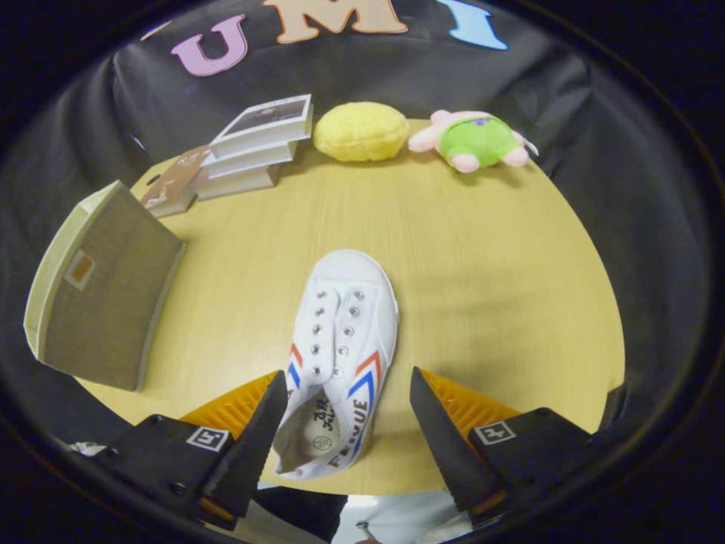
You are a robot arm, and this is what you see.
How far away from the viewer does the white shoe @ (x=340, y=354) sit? ~189 mm.
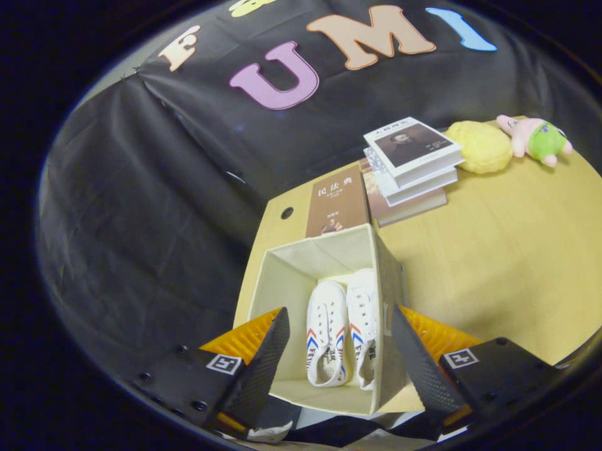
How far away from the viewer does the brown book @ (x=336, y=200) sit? ~550 mm.
